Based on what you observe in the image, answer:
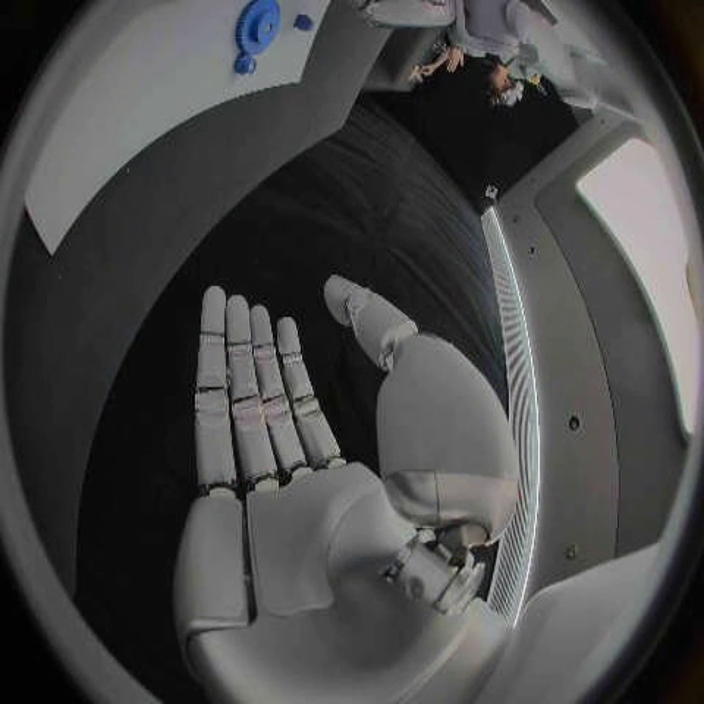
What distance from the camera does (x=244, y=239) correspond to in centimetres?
59.8

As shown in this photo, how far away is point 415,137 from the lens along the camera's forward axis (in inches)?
71.29

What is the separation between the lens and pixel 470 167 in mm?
1867

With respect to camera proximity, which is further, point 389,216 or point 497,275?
point 497,275

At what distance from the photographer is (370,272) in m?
0.843

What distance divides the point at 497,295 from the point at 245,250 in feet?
6.905

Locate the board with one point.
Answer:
(147, 103)

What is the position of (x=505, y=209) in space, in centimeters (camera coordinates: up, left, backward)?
(154.3, -213.9, -190.9)

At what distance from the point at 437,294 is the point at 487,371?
0.578 metres

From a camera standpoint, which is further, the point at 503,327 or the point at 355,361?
the point at 503,327

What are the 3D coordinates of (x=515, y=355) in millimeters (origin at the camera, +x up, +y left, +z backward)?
(-31, -1338, -1240)

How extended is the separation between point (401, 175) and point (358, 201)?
651 mm

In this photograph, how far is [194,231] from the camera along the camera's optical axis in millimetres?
225

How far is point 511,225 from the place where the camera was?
1778mm

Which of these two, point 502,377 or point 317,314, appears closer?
point 317,314

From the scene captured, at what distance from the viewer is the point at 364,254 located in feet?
2.806

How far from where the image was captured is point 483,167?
1.798 metres

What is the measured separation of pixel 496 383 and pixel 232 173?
161.7cm
